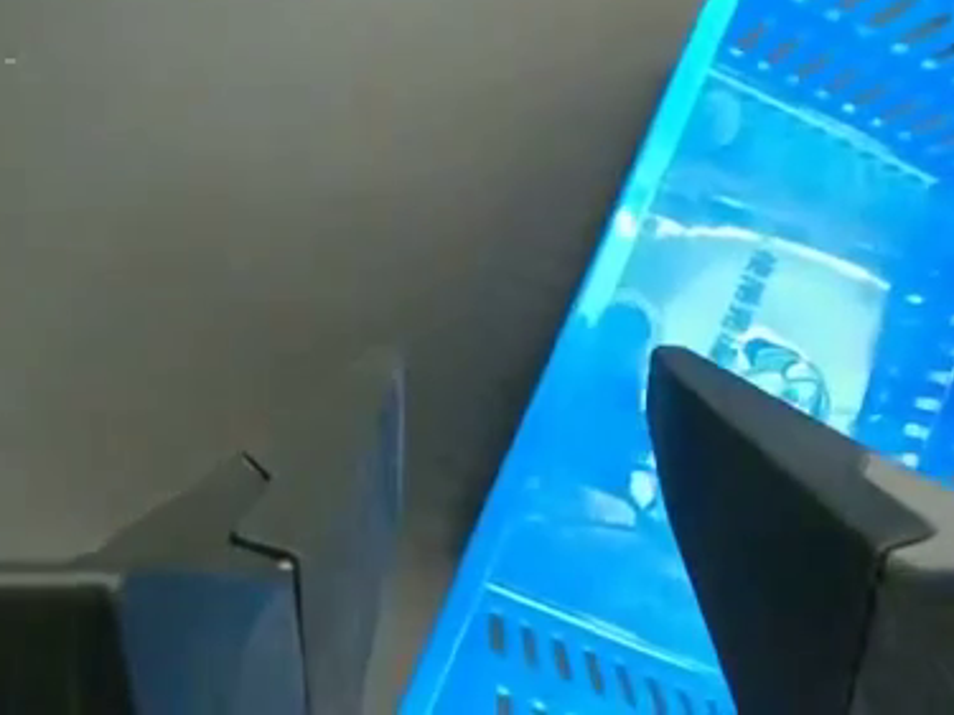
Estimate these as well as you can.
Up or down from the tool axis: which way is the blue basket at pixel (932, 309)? To aim directly at the blue basket at pixel (932, 309), the end effector must shift, in its own frame, down.
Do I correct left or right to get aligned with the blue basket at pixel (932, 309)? Relative to the end effector, the blue basket at pixel (932, 309) falls on the right.
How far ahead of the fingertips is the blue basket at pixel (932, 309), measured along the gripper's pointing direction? In the gripper's forward direction, the gap from the tips to the blue basket at pixel (932, 309) measures 0.077 meters.
